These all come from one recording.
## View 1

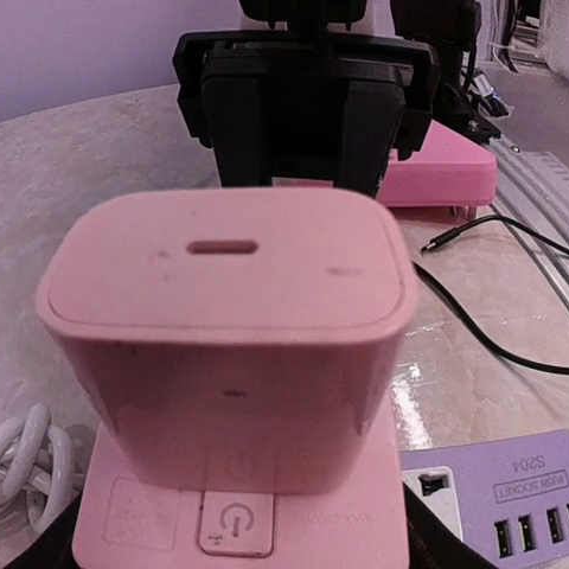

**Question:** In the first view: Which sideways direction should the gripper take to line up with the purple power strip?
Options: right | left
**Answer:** right

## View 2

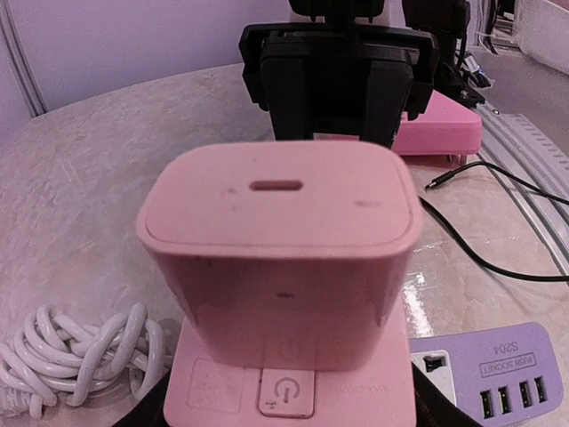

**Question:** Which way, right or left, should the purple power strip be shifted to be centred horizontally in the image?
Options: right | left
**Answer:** left

